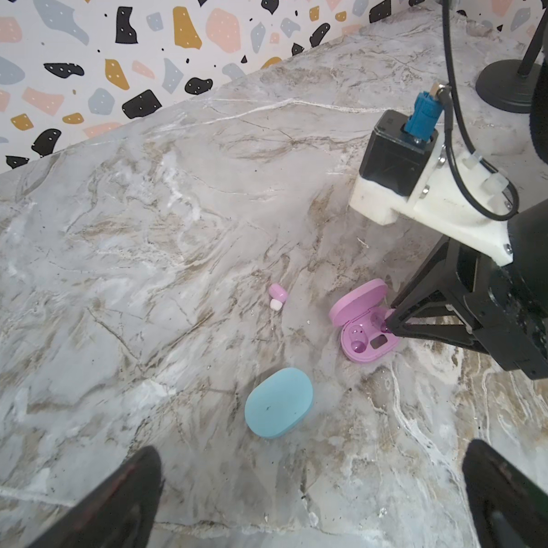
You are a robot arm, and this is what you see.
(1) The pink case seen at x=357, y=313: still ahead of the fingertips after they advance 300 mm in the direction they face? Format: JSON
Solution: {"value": false}
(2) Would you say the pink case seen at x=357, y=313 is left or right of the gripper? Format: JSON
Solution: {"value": "right"}
